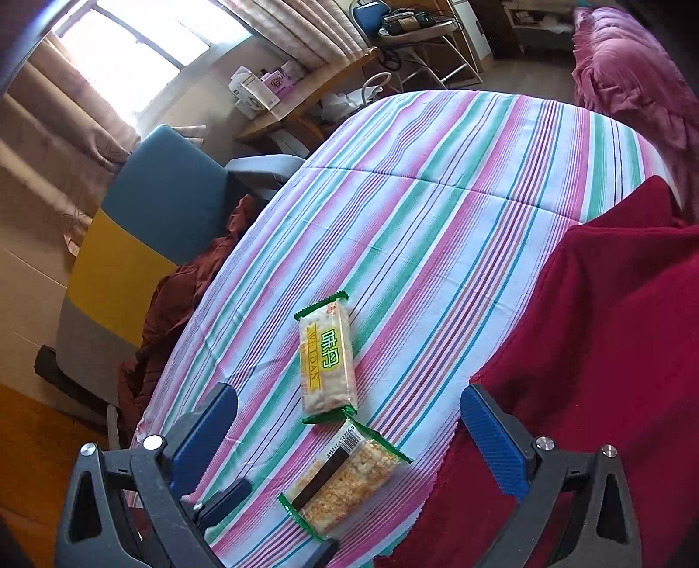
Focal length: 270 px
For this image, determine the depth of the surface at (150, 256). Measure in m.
0.751 m
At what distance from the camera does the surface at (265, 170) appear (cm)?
57.2 cm
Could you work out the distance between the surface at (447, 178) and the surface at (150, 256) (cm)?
94.5 cm
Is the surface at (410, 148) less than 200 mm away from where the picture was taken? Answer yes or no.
no
